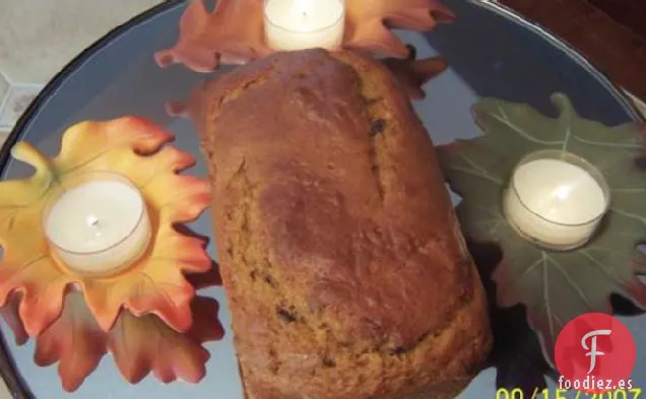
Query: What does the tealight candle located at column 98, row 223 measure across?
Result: 39 mm.
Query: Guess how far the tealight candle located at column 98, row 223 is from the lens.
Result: 465 mm.
